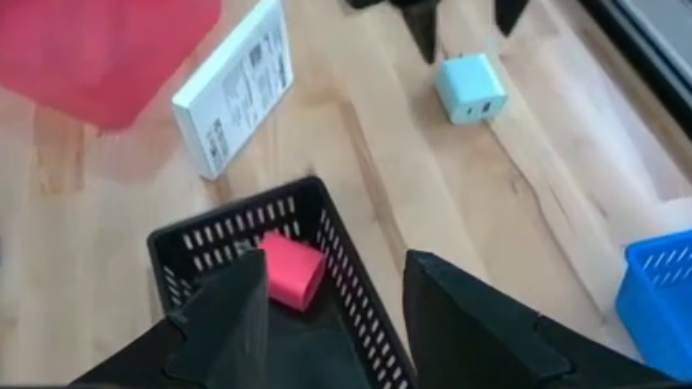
Imagine wiping the image blank with a sideways stroke beginning at the left border. Does the white bar vanish ahead of the centre point? yes
Measuring the gap starting at the gripper and ending at the white bar, which direction would the ruler point, from the camera's view, left or right? left
